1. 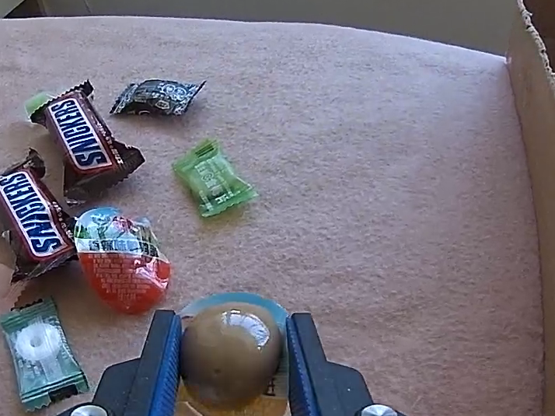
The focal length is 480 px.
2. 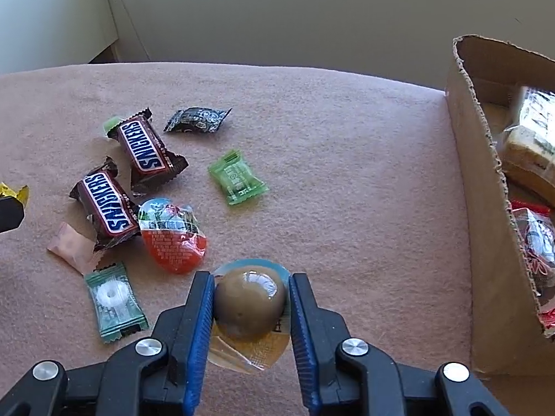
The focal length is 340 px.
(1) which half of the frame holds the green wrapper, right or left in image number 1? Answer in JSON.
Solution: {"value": "left"}
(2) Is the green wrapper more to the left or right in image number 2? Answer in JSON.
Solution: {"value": "left"}
